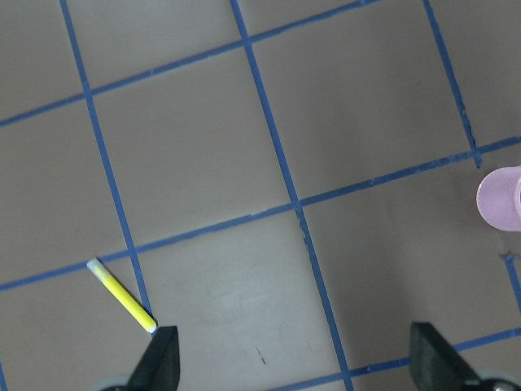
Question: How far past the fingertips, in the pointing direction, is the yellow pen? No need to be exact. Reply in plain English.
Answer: Around 363 mm forward.

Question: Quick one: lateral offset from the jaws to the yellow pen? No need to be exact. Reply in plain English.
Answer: About 249 mm left, I think.

